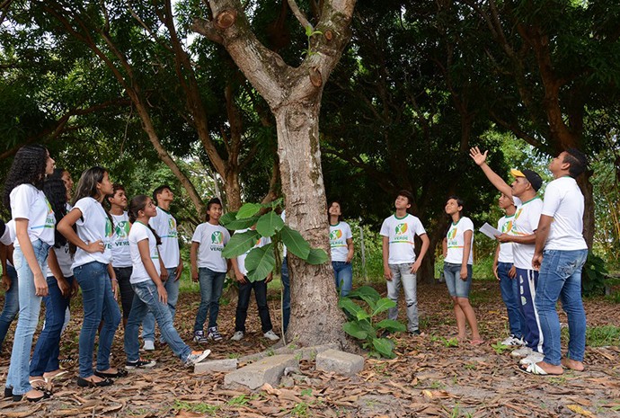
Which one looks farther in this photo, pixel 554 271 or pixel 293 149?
pixel 293 149

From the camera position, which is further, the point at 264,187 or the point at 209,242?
the point at 264,187

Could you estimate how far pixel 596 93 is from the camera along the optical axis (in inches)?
412

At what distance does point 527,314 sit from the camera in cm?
528

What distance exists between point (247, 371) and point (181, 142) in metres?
9.73

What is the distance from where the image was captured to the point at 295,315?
540cm

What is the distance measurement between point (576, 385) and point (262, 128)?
6.60 m

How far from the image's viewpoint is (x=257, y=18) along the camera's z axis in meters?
9.82

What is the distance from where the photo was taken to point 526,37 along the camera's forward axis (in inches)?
347

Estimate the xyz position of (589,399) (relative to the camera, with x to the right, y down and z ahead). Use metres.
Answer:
(1.99, 1.36, 3.98)

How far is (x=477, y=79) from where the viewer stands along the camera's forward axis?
1068 cm

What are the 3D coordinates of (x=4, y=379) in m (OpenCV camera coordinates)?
(-2.61, 1.46, 4.76)

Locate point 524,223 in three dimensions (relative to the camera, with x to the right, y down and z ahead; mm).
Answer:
(2049, 137, 5336)

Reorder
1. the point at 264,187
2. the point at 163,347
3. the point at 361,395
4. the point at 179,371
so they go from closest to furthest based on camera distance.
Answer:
the point at 361,395
the point at 179,371
the point at 163,347
the point at 264,187

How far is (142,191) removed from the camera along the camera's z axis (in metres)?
21.8

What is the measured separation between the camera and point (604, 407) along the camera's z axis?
380 cm

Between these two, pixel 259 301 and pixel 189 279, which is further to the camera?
pixel 189 279

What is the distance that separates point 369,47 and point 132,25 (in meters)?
5.13

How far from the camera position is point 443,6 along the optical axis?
1064cm

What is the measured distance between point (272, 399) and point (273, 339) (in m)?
2.60

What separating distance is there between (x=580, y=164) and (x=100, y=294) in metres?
4.10

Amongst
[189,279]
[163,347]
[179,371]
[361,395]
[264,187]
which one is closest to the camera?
[361,395]

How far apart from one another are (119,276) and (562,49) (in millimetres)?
6826
